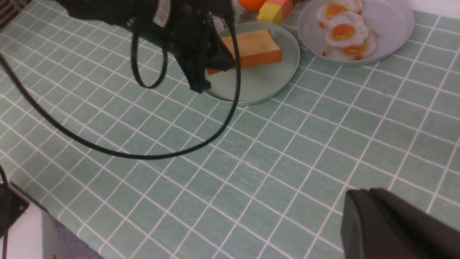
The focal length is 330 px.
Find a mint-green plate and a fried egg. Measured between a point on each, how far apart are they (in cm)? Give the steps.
Mint-green plate: at (266, 78), depth: about 55.4 cm
Fried egg: at (358, 52), depth: about 53.7 cm
Gap in the image plane: about 15.4 cm
Depth gap = 55.4 - 53.7 = 1.7 cm
Distance = sqrt(gap in the image plane^2 + depth gap^2) = sqrt(15.4^2 + 1.7^2) = 15.5 cm
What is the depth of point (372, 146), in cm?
45.3
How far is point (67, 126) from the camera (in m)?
0.604
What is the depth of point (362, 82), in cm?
51.4
